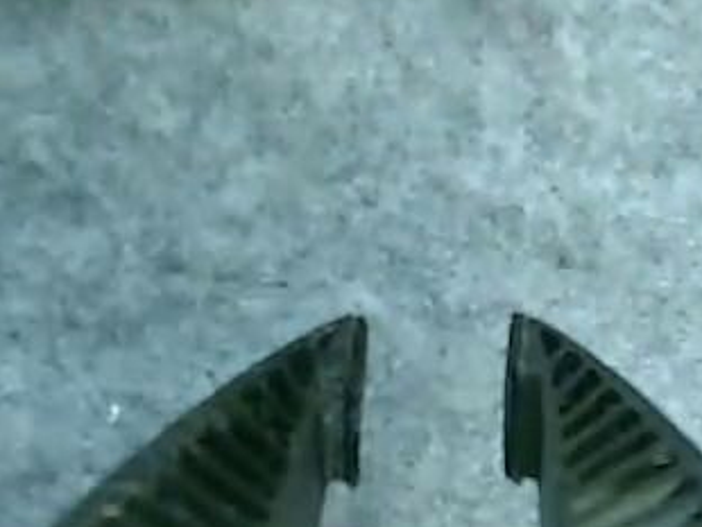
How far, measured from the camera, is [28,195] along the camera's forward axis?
133 millimetres

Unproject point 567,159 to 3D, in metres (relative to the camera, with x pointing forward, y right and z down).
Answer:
(0.136, 0.029, -0.014)

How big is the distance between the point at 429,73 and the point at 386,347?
3.7 centimetres

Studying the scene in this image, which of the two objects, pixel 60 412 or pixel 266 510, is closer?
pixel 266 510

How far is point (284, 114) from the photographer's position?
0.14 meters

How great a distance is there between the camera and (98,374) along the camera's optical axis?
0.438 feet

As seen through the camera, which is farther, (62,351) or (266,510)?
(62,351)

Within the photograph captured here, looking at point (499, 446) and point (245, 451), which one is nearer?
point (245, 451)

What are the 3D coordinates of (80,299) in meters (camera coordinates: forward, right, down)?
(0.133, -0.034, 0.004)

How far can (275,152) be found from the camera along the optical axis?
0.14 meters

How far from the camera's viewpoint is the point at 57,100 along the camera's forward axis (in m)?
0.13

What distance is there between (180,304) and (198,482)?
0.131 ft

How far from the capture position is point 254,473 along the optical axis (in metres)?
0.10

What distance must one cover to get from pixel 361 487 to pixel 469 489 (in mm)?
14

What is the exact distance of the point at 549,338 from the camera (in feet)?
0.40

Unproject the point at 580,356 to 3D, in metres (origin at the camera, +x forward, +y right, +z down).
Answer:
(0.117, 0.026, 0.011)

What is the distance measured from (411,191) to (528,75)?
23 millimetres

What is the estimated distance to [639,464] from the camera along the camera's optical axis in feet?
0.33

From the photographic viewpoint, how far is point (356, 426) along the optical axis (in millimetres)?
115

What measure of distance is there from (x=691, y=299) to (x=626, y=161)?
0.02 meters
